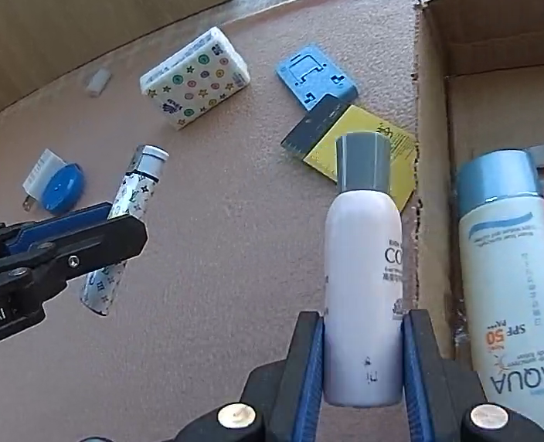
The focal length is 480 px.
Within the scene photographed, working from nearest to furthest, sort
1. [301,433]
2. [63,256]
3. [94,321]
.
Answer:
[301,433], [63,256], [94,321]

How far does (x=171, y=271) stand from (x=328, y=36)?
217 millimetres

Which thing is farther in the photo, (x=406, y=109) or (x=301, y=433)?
(x=406, y=109)

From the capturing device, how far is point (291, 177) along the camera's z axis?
0.308m

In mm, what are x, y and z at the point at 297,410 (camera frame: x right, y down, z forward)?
(4, 34, 80)

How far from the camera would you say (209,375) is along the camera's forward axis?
10.61 inches

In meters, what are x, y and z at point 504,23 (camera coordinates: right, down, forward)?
(0.132, -0.116, 0.235)

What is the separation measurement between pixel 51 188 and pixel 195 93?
18.0cm

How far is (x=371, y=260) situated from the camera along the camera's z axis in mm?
110

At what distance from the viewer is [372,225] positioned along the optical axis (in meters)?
0.111

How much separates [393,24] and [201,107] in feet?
0.542

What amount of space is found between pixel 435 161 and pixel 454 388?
0.153 m

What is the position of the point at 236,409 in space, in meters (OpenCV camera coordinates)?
(-0.007, 0.034, 0.081)

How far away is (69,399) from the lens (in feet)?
1.036

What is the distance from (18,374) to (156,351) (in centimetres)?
16.7

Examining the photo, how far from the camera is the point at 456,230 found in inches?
8.82

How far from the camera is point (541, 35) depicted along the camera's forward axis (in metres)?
0.233

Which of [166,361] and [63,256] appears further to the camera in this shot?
[166,361]

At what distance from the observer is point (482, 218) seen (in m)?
0.199

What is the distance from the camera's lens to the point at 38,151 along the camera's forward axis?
515 mm

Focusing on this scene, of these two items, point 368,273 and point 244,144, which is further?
point 244,144

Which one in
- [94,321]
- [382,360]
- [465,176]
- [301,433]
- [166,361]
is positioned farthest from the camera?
[94,321]

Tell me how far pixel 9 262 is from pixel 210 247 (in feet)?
0.573
